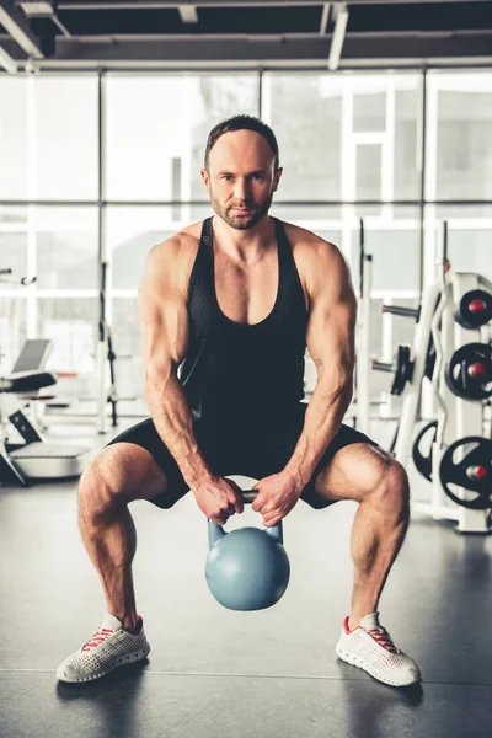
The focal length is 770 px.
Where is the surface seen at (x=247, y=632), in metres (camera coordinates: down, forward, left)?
(0.66, 1.95, 0.00)

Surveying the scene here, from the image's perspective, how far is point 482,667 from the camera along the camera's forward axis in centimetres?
173

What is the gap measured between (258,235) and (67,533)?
1.70m

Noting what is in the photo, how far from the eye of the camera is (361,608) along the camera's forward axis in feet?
5.80

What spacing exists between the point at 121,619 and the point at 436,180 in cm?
632

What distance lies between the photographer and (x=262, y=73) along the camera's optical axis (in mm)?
7160

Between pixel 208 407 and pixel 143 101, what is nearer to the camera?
pixel 208 407

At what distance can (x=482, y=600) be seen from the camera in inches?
86.8

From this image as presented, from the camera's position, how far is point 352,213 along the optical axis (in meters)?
7.24

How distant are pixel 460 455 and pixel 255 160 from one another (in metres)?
1.78

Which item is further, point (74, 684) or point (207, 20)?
point (207, 20)

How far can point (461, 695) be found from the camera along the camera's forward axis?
1.59 metres

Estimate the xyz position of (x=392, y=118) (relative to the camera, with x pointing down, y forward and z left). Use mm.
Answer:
(-2914, 9016, -1711)

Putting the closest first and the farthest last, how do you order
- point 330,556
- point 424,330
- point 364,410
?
point 330,556 < point 424,330 < point 364,410

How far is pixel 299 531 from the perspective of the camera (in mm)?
3070

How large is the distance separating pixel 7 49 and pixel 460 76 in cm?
433

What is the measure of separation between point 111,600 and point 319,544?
1.28 metres

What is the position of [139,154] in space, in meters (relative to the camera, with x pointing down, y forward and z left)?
(-2.31, 8.35, 1.15)

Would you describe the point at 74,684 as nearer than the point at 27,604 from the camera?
Yes

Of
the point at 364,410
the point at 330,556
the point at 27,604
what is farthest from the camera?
the point at 364,410

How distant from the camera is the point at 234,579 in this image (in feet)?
5.15

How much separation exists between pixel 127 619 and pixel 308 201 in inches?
219

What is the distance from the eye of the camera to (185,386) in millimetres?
1815
